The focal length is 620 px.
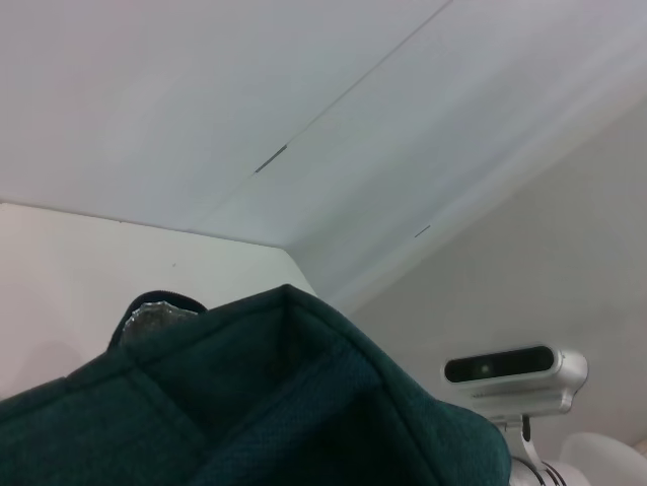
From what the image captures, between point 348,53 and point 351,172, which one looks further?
point 351,172

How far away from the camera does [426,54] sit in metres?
0.635

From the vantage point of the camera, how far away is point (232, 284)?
68.6cm

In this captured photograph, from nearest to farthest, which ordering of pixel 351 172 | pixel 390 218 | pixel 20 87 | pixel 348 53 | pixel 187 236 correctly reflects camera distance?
1. pixel 20 87
2. pixel 348 53
3. pixel 187 236
4. pixel 351 172
5. pixel 390 218

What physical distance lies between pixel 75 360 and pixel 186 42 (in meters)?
0.227

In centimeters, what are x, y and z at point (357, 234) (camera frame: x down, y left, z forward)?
(-1.4, -5.9, 106.6)

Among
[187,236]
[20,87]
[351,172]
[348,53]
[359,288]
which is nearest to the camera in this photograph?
[20,87]

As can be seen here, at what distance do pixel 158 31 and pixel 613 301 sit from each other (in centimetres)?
138.6

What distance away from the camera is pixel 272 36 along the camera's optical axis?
18.32 inches

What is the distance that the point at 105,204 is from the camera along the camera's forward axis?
0.532 meters

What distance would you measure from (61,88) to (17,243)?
4.76 inches

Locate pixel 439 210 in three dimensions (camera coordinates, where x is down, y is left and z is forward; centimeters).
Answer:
(-6.6, -23.4, 125.1)

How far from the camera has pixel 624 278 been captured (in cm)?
148.9

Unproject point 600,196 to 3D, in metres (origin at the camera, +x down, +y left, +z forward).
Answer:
(-0.111, -0.656, 1.484)

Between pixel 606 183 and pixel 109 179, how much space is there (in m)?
1.293

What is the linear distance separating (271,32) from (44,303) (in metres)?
0.253

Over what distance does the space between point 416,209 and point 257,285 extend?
0.486m

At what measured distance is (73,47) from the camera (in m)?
0.369

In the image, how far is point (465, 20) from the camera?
0.624m

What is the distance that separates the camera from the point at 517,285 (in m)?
1.539

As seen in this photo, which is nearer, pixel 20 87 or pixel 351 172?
pixel 20 87

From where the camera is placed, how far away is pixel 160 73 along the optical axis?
43.1 cm

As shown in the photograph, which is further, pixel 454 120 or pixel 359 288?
pixel 359 288
